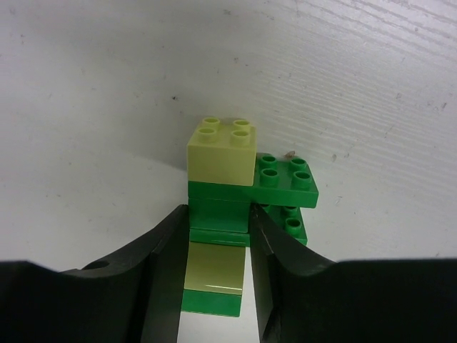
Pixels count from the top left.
- Looking at this image, is the pale yellow-green brick at pixel (221, 149) too wide for a gripper whose fingers open to 6.4 cm?
- no
- Using the wrist camera's axes, express the position of the green brick at pixel (208, 214) relative to the pale yellow-green brick at pixel (221, 149) as left/right, up/down and forward/back distances. Use cm.
- left by 0.7 cm, down by 3.2 cm, forward by 1.7 cm
